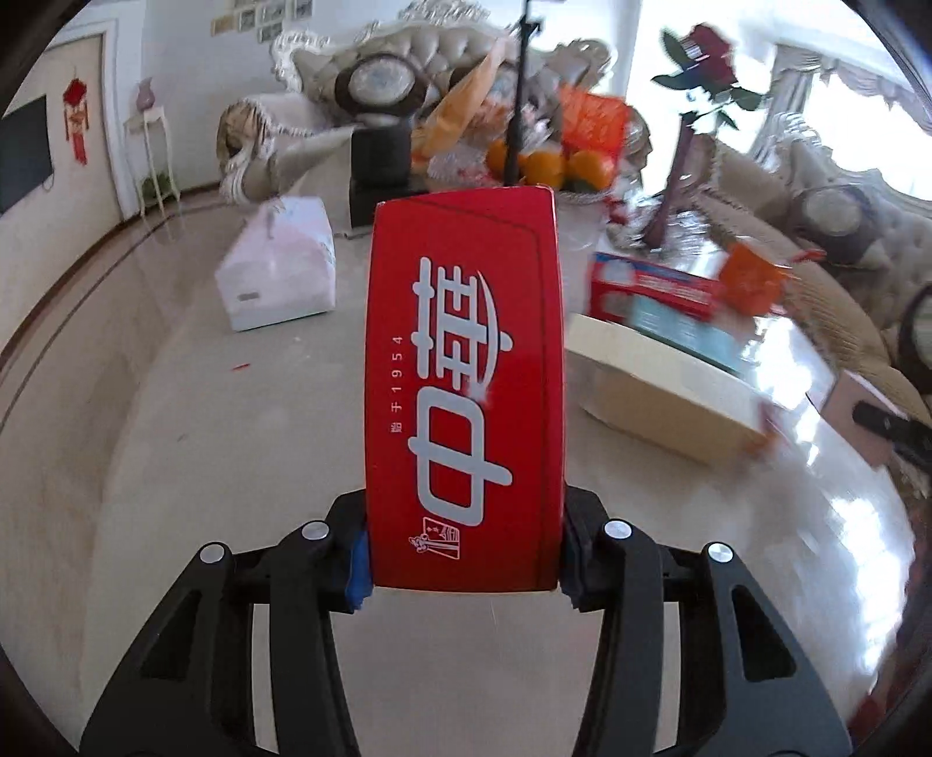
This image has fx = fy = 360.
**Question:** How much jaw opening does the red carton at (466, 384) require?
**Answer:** 47 mm.

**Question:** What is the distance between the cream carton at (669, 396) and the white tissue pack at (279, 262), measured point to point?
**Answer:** 268 mm.

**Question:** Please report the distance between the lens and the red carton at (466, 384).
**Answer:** 81 mm.

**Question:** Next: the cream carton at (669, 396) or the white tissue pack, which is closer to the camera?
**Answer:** The cream carton.

